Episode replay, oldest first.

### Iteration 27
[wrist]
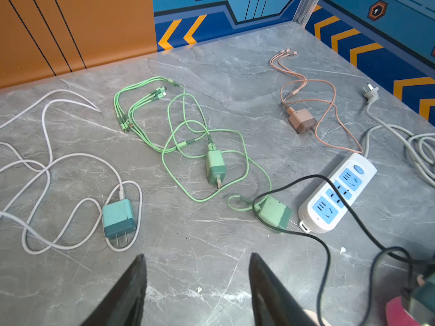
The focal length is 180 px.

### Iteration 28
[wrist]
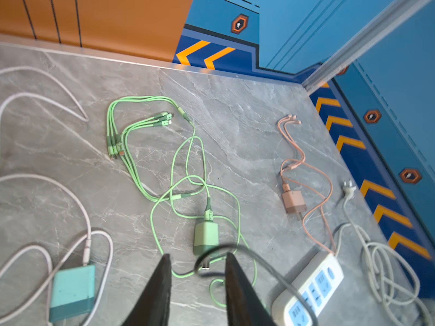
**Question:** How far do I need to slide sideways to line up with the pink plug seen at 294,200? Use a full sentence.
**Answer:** The horizontal offset in the image from the tool tip to the pink plug seen at 294,200 is 21.4 cm to the right.

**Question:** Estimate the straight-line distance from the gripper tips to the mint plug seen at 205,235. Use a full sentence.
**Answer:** The gap from the gripper tips to the mint plug seen at 205,235 is around 19.1 cm.

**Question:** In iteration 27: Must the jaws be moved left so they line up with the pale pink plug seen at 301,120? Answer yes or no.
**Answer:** No

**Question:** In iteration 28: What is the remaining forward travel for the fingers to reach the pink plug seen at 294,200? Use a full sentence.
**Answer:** Moving straight along its axis, the tool tip reaches the level of the pink plug seen at 294,200 after 26.4 cm.

